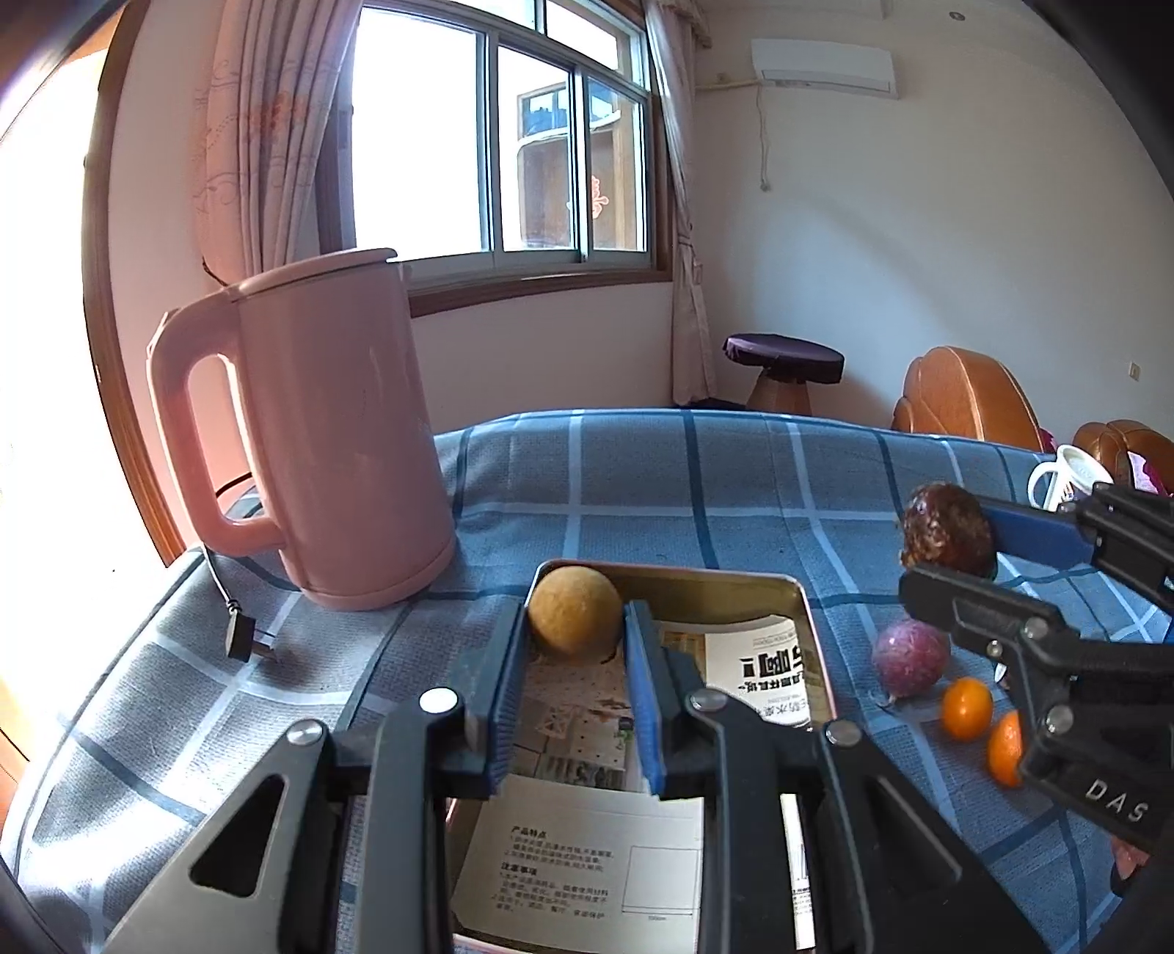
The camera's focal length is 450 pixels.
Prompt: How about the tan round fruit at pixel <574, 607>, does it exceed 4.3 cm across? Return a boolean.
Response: false

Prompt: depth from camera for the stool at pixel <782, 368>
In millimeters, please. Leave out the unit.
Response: 1807

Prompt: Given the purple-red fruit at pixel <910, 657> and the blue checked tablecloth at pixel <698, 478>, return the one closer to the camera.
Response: purple-red fruit

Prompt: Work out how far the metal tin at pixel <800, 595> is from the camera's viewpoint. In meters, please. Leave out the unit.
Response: 0.217

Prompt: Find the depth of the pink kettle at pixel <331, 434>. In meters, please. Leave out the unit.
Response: 0.232

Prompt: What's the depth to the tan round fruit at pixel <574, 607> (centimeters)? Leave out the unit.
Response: 10.8

